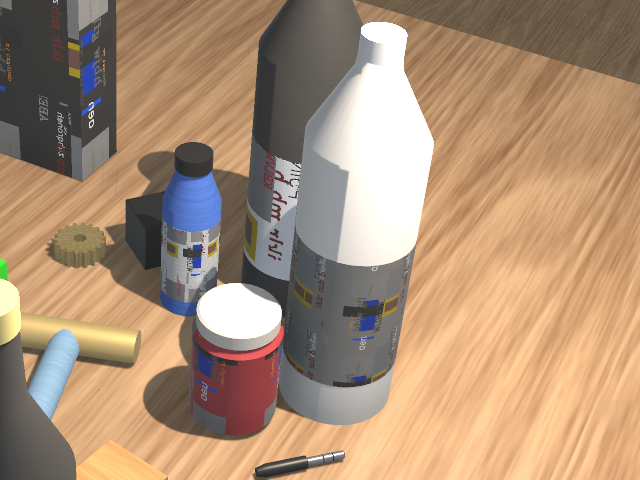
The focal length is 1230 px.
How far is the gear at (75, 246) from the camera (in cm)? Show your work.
True size ≈ 4.3 cm
Edge pixels: (54, 246), (105, 246)
Apparent size = 105 - 54 = 51 px
Depth = focal length · true size / apparent size = 1230 · 4.3 / 51 = 103.7 cm
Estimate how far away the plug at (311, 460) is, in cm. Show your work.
True size ≈ 6.8 cm
Edge pixels: (255, 472), (344, 454)
Apparent size = √((344 - 255)² + (472 - 454)²) = 91 px
Depth = focal length · true size / apparent size = 1230 · 6.8 / 91 = 91.9 cm
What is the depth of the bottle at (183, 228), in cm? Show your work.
True size ≈ 4.5 cm
Edge pixels: (162, 228), (219, 229)
Apparent size = √((219 - 162)² + (229 - 228)²) = 57 px
Depth = focal length · true size / apparent size = 1230 · 4.5 / 57 = 97.1 cm
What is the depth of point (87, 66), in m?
1.097
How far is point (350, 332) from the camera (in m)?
0.880
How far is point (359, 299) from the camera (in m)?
0.862
